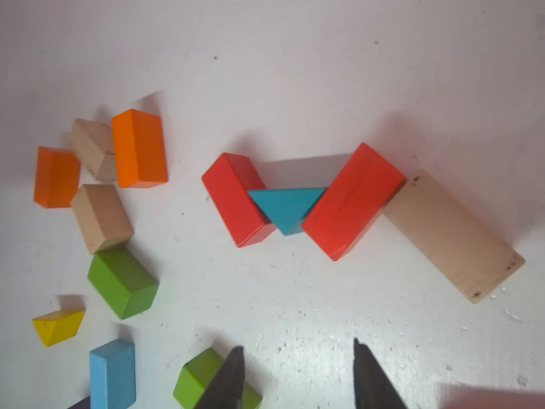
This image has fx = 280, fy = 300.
Give me the depth of the teal triangle at column 287, row 209. Use cm. Answer: About 18.0cm
Give me the depth of point column 83, row 134. Use cm. Answer: About 30.4cm
Give me the depth of point column 456, row 286. Use cm. Answer: About 13.0cm
Give me the depth of point column 220, row 356. Use cm. Answer: About 25.2cm
Give me the depth of point column 314, row 131. Use cm. Answer: About 20.3cm
